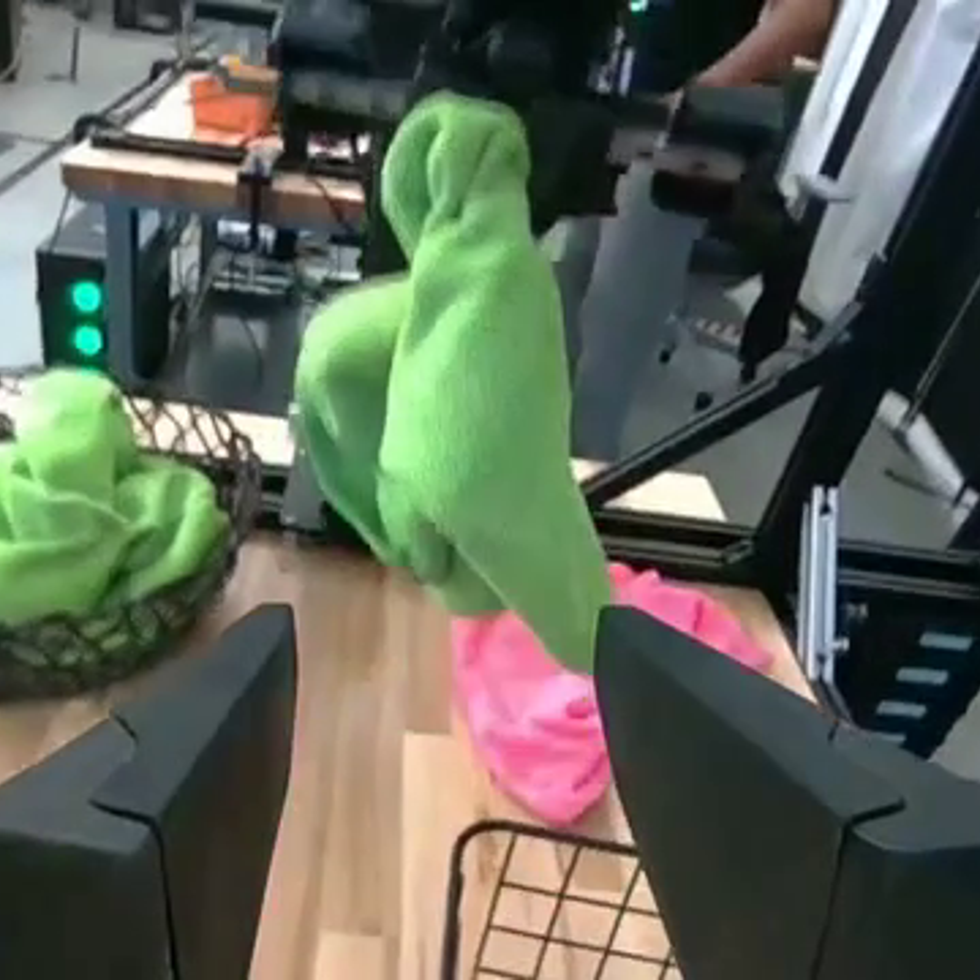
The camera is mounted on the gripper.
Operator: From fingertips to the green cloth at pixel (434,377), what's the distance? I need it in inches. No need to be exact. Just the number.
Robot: 7
